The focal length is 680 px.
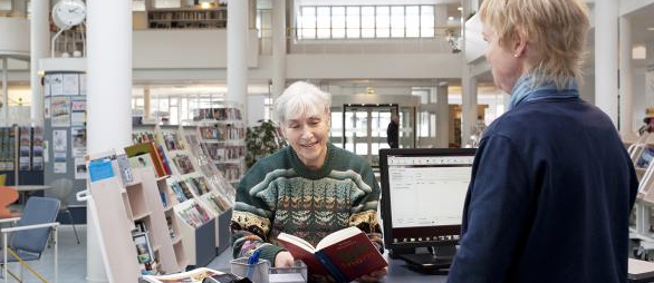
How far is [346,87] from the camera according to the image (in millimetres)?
24030

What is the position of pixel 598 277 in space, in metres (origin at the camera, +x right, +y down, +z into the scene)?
(0.56, 0.28, 1.39)

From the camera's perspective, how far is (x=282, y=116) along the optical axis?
265 centimetres

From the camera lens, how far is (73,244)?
31.0 feet

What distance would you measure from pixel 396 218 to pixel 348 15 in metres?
25.4

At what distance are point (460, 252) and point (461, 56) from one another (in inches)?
812

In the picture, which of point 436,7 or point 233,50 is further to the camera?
point 436,7

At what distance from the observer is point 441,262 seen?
8.26ft

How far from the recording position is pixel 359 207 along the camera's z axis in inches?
105

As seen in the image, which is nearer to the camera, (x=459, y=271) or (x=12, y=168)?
(x=459, y=271)

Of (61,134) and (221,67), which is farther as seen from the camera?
(221,67)

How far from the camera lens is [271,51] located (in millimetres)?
21581

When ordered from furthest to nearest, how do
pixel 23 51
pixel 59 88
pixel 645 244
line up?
pixel 23 51, pixel 59 88, pixel 645 244

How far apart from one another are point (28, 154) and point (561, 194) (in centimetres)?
1510

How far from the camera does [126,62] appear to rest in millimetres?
7039

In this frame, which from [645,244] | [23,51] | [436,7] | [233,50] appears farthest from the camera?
[436,7]

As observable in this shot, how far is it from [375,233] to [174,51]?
60.6ft

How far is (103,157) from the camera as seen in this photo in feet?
16.6

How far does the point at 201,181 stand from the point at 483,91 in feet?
79.5

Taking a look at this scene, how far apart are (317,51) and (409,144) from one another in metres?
4.72

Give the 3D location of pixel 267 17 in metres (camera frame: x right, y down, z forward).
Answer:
(-1.97, -4.11, 22.39)

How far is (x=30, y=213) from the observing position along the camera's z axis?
21.5ft

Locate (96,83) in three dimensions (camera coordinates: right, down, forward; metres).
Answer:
(-2.34, -0.60, 6.90)
